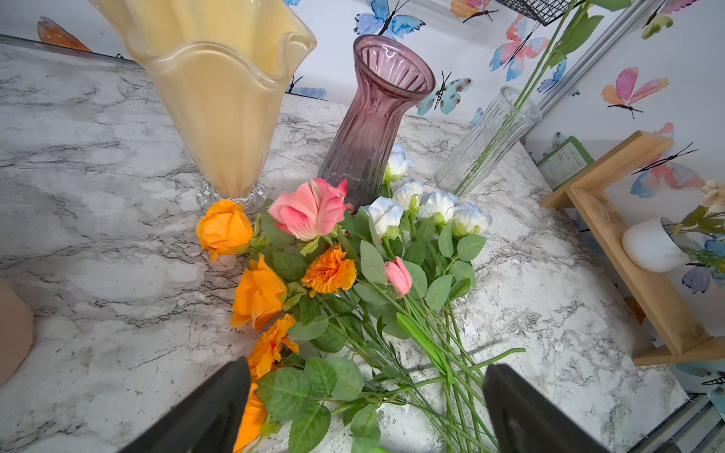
1. With a depth crop keeping only points farther than some threshold, which of the creamy yellow vase located at (220, 52) or the orange marigold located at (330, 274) could be kept while the other is removed?
the orange marigold
2. Coming at the orange marigold from the same side as the creamy yellow vase located at (220, 52): is that the left or right in the camera image?
left
3. Shifting my gaze from the purple vase located at (374, 107) to the orange rose located at (225, 231) in this shot, do my eyes move left or right?
left
4. Is the orange rose located at (225, 231) more or less of a hazard to an arm working on the right side of the view than to one on the left?
less
5. Sweeping across the image from its left edge, which of the creamy yellow vase located at (220, 52) or the orange marigold would the gripper draw level with first?
the creamy yellow vase
6. Suppose a radar at the camera lens pinged once. Would the echo off the creamy yellow vase located at (220, 52) arrive before the echo off the purple vase located at (374, 107)?
yes
